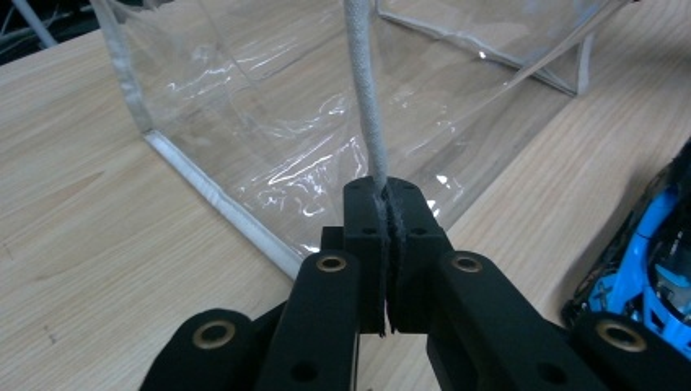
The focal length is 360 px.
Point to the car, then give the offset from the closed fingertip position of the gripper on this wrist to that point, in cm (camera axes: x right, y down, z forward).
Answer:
[652,263], offset (12.8, 2.3, 4.4)

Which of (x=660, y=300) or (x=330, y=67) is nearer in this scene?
(x=660, y=300)

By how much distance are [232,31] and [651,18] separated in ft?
1.300

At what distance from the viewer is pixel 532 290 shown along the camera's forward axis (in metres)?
0.176

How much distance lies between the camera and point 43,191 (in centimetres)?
22.8

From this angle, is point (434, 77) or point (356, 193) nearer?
point (356, 193)

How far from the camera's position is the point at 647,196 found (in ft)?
0.619

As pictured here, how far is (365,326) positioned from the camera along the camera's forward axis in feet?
0.267

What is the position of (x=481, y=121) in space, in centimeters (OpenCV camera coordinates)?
(9.7, -5.3, 25.3)

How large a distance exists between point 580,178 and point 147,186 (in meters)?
0.274

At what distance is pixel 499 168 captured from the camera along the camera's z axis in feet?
0.740

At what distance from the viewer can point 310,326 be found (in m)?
0.058

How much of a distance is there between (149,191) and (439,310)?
0.209 m

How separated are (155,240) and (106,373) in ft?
0.229

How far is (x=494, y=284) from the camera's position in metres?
0.068

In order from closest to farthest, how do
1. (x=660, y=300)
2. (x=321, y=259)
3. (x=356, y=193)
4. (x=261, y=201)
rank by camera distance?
(x=321, y=259) → (x=356, y=193) → (x=660, y=300) → (x=261, y=201)

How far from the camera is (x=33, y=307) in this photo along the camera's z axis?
0.589 ft

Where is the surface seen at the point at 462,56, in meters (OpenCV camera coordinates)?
(0.100, -0.121, 0.304)
